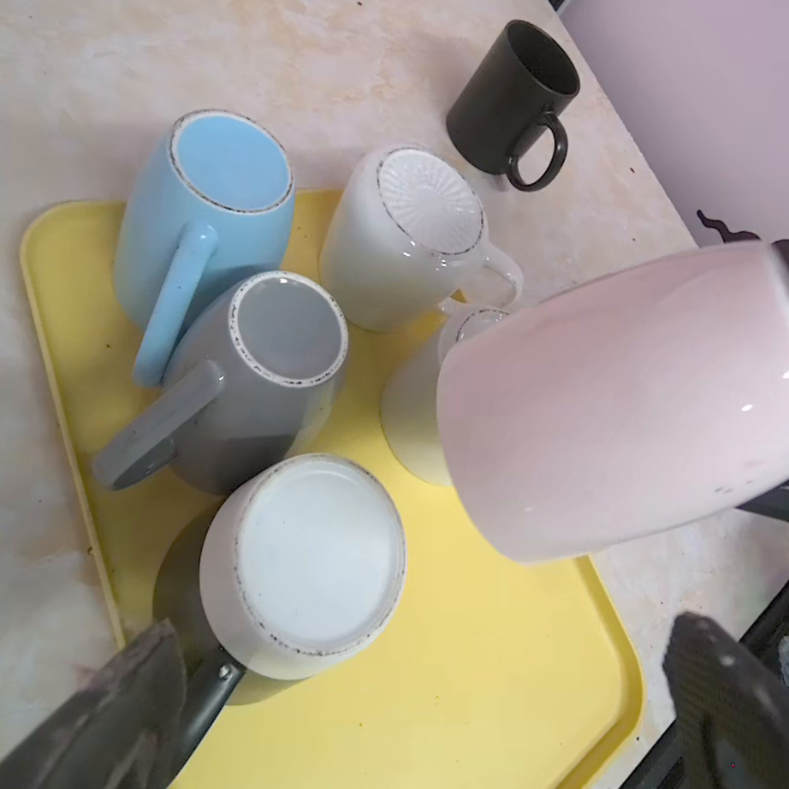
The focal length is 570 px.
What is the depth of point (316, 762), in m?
0.268
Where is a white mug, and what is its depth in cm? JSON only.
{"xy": [406, 243], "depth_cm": 32.1}
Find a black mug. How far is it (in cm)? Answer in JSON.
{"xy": [520, 90], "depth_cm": 47.3}
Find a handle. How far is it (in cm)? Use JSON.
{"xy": [138, 450], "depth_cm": 23.8}
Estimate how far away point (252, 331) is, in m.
0.234
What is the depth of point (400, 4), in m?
0.597
